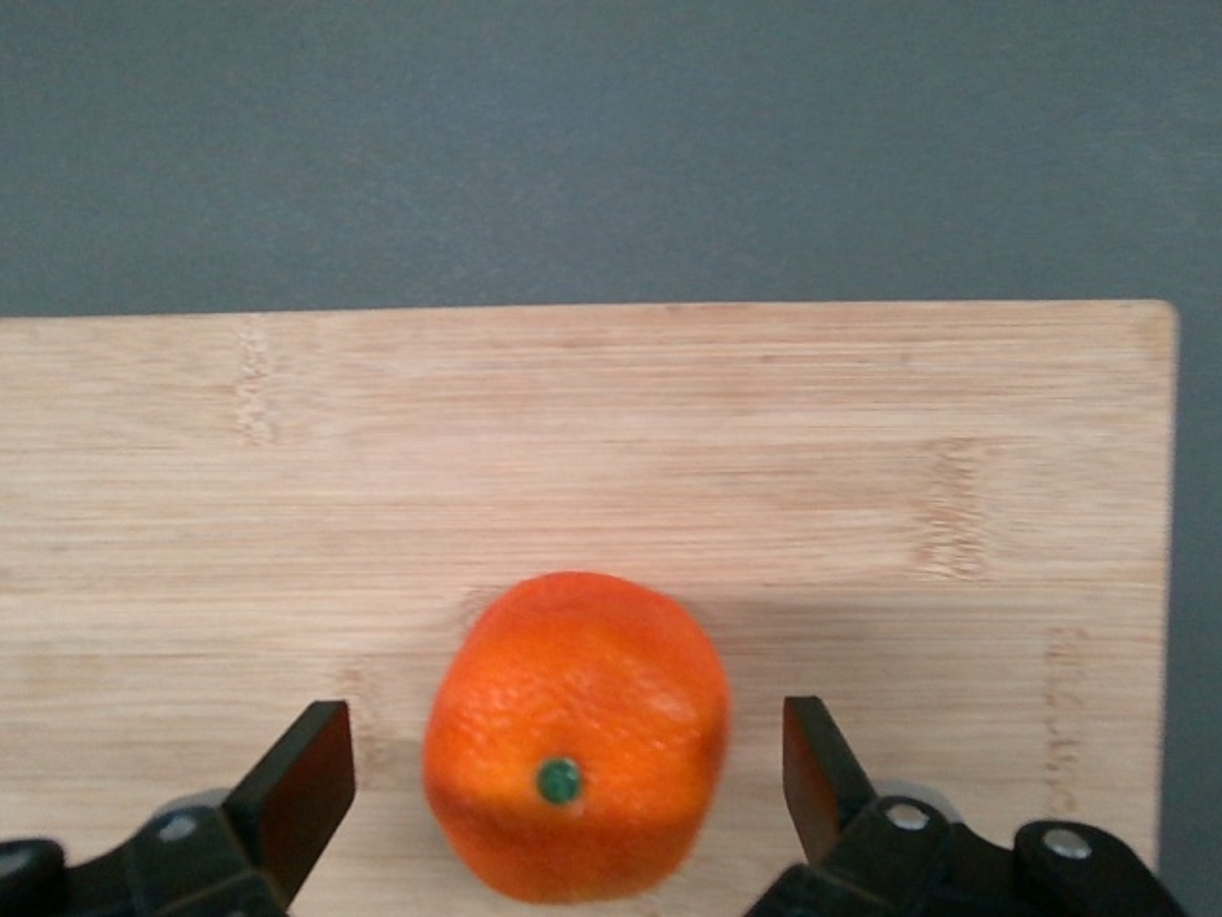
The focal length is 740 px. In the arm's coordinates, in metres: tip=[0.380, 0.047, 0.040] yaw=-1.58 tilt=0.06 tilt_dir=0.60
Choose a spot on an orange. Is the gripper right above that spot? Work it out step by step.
Orange: at (579, 730)
Going straight down, the gripper lands at: (570, 746)
Gap right in the picture ≈ 0.004 m
Gap up in the picture ≈ 0.013 m
Picture right, in the arm's axes = (cos(yaw), sin(yaw)) = (cos(-1.58), sin(-1.58)) = (-0.009, -1.000)
Picture up, in the arm's axes = (-sin(yaw), cos(yaw)) = (1.000, -0.009)
Move = gap right · picture right + gap up · picture up = 0.004 · (-0.009, -1.000) + 0.013 · (1.000, -0.009) = (0.013, -0.004) m
New position = tip + move = (0.380, 0.047) + (0.013, -0.004) = (0.393, 0.043) m
Distance to move = √(0.013² + (-0.004)²) = 0.014 m
Lined up (within 0.02 m)? 0.014 < 0.02, so yes
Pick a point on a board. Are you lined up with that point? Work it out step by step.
Board: at (902, 505)
Going straight down, the gripper lands at: (570, 746)
Gap right in the picture ≈ 0.084 m
Gap up in the picture ≈ 0.050 m
Picture right, in the arm's axes = (cos(yaw), sin(yaw)) = (cos(-1.58), sin(-1.58)) = (-0.009, -1.000)
Picture up, in the arm's axes = (-sin(yaw), cos(yaw)) = (1.000, -0.009)
Move = gap right · picture right + gap up · picture up = 0.084 · (-0.009, -1.000) + 0.050 · (1.000, -0.009) = (0.049, -0.084) m
New position = tip + move = (0.380, 0.047) + (0.049, -0.084) = (0.429, -0.037) m
Distance to move = √(0.049² + (-0.084)²) = 0.097 m
Lined up (within 0.02 m)? 0.097 ≥ 0.02, so no
